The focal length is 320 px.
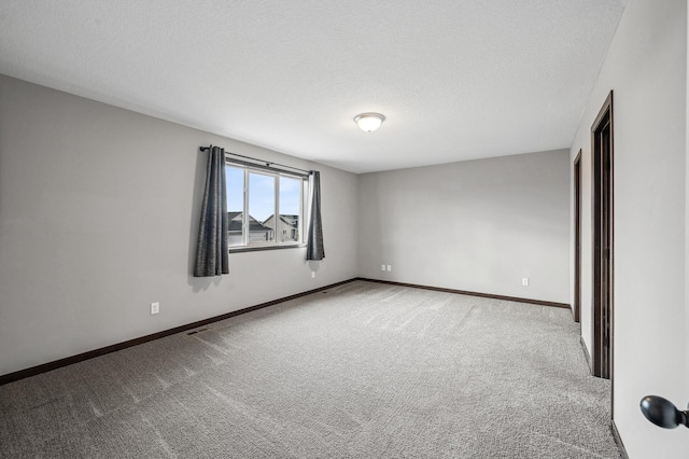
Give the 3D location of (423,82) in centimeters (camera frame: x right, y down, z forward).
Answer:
(64, -120, 258)

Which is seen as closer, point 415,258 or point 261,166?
point 261,166

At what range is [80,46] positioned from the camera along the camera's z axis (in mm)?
2117

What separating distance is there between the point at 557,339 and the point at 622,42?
2897 millimetres

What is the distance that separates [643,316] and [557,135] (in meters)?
3.42

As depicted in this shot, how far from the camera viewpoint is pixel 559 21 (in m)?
1.84

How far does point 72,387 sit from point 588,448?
139 inches

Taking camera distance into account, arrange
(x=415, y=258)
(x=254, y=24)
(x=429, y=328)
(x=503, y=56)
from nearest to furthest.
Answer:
(x=254, y=24) → (x=503, y=56) → (x=429, y=328) → (x=415, y=258)

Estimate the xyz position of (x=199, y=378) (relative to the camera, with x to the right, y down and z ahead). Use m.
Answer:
(-1.18, 1.22, 2.59)

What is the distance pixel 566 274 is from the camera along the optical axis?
15.5 feet

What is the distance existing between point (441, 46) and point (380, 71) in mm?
491

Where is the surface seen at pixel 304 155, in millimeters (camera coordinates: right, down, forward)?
(-668, -1220, 5250)

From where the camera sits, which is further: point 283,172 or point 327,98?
point 283,172

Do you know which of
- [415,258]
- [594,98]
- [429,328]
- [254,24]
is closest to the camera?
[254,24]

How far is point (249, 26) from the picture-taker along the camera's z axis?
188 centimetres

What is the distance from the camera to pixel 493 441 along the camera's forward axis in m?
1.85

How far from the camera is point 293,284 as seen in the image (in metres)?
5.30

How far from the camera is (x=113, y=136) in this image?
312cm

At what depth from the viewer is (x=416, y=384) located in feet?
8.25

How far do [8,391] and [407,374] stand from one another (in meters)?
3.06

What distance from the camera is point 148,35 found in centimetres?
198

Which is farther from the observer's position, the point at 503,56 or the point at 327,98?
the point at 327,98

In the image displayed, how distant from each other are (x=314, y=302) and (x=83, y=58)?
154 inches
